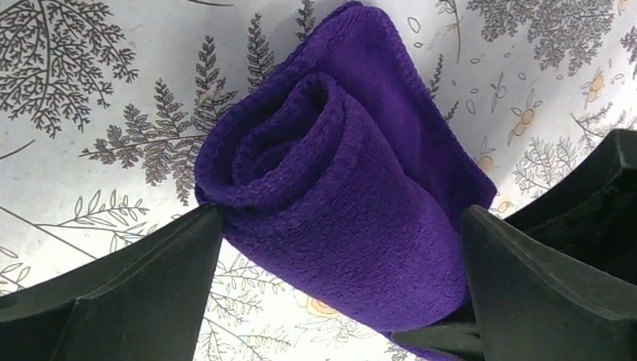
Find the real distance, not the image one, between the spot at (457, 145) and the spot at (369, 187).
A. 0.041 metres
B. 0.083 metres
B
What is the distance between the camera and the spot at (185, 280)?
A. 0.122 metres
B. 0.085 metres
A
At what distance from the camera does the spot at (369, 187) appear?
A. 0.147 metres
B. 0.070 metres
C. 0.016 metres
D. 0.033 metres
A
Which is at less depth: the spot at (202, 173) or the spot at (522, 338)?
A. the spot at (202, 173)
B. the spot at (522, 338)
B
